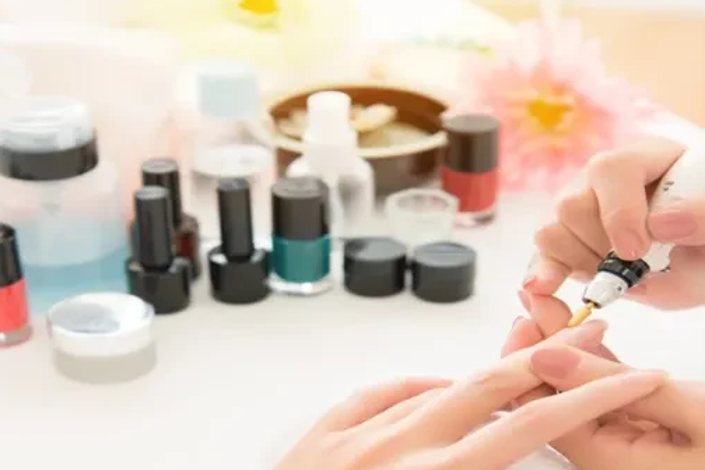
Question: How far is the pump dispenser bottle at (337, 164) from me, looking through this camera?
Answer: I'd say 92.4 cm.

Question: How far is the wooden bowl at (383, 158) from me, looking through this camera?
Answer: I'd say 94.8 cm.

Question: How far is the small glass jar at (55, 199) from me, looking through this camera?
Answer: I'd say 86.3 cm.

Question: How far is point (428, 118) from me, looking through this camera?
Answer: I'd say 98.8 cm.

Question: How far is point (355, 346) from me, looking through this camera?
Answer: I'd say 84.9 cm.

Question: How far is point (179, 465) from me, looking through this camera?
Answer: I'd say 74.5 cm.

